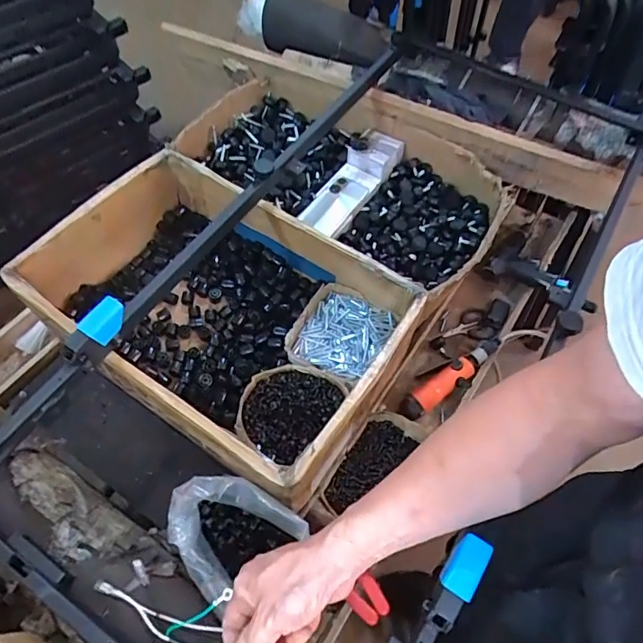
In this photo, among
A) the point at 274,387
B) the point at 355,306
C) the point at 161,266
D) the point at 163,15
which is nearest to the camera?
the point at 274,387

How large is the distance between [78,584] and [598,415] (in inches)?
20.02

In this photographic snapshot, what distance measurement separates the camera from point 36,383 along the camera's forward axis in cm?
83.7

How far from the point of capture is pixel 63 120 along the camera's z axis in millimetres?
1689

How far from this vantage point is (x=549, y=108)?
88.6cm

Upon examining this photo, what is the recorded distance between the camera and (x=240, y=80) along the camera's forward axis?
1146 millimetres

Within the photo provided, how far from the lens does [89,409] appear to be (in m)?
0.793

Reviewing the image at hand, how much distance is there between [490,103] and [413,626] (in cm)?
119.5

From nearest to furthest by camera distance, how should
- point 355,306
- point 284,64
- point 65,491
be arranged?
point 65,491 < point 355,306 < point 284,64

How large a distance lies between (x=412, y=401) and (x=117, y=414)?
489 millimetres

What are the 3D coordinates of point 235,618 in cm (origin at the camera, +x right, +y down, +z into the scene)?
(-8.2, 28.1, 46.4)

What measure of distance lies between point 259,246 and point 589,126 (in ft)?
2.095

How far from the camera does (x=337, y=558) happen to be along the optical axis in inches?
16.91

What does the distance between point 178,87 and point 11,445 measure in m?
1.304

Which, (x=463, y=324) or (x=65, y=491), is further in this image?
(x=463, y=324)

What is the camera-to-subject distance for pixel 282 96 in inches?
44.58

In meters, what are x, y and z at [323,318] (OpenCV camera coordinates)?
(0.003, -0.004, 0.822)

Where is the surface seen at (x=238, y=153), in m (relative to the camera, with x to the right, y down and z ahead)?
(-0.179, -0.362, 1.054)

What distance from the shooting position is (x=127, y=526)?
564 mm

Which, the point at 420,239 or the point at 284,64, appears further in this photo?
the point at 284,64

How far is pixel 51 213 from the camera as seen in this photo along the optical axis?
5.385 ft

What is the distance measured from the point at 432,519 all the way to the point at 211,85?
52.50 inches

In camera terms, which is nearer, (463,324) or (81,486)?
(81,486)
